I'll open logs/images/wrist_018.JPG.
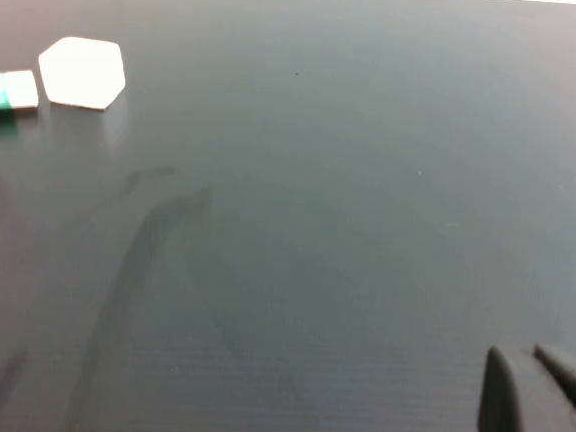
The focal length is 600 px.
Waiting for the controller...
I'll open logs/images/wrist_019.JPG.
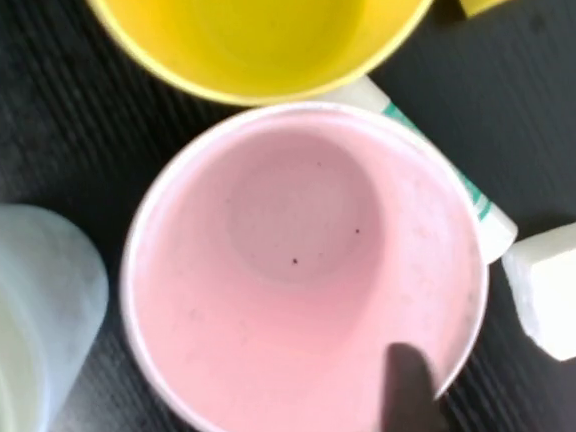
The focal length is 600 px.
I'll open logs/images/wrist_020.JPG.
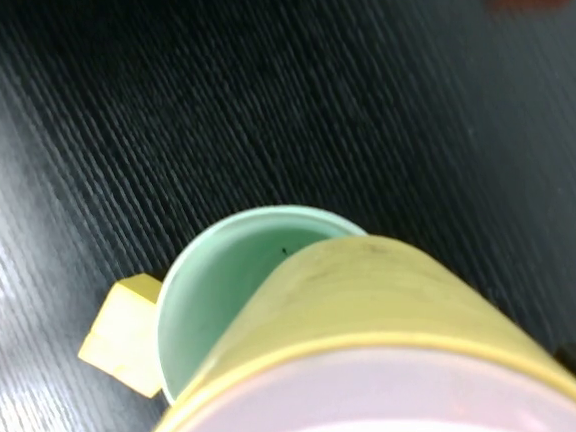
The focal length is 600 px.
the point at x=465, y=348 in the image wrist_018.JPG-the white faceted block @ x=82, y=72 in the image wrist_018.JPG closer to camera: The point at x=465, y=348 in the image wrist_018.JPG
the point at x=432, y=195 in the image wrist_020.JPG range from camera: 236 mm
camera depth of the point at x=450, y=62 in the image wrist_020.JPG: 233 mm
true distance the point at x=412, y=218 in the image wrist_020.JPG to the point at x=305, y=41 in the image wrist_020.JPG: 81 mm
